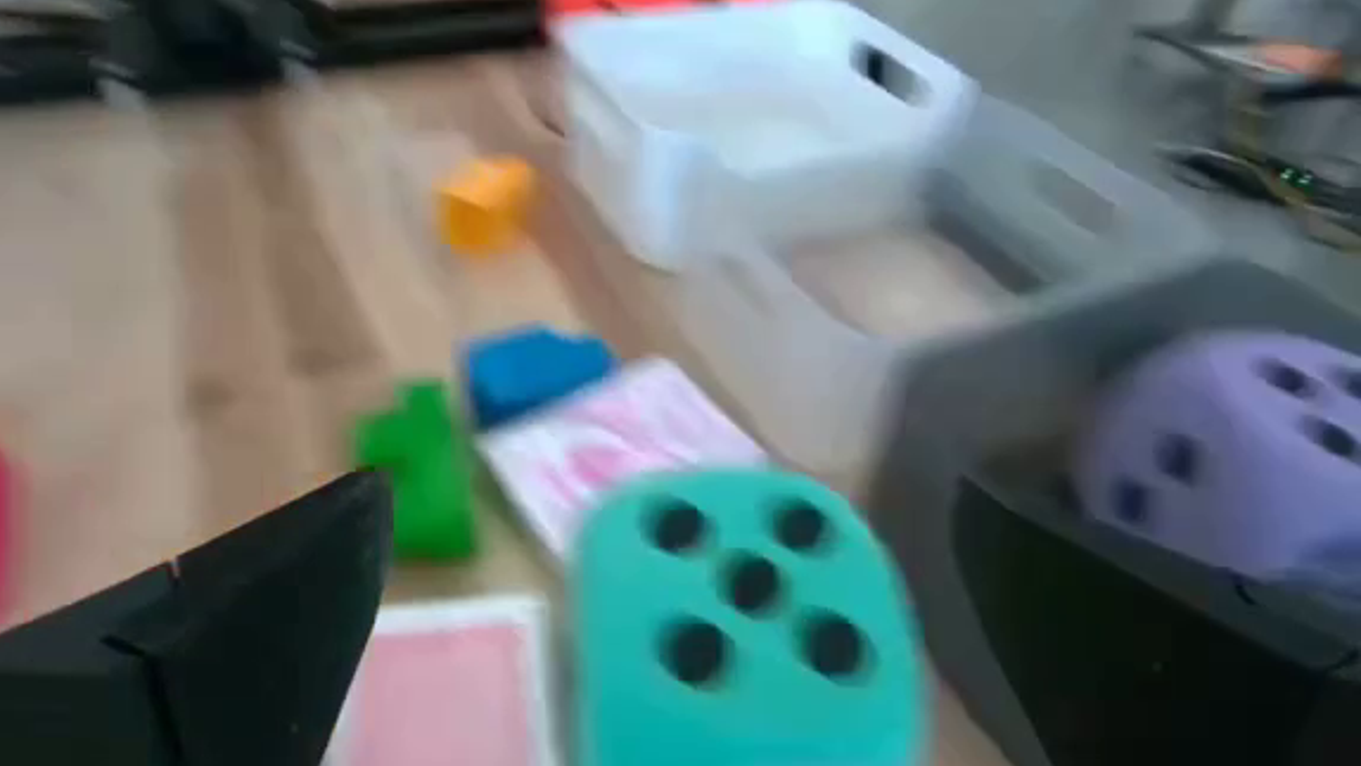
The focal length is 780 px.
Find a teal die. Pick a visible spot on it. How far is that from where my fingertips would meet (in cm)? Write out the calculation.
Where the fingertips would meet: pixel (678, 502), depth ~ 10.9 cm
Teal die: pixel (748, 643), depth ~ 17.6 cm
Ahead = object depth - fingertip depth = 17.6 - 10.9 = 6.7 cm
Right of the fingertips ~ 2.2 cm
Down from the fingertips ~ 4.4 cm
Distance = sqrt(ahead**2 + right**2 + down**2) = sqrt(6.7**2 + 2.2**2 + 4.4**2) = 8.3 cm
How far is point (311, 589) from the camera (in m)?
0.083
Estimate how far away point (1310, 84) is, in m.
2.492
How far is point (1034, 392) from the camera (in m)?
0.308
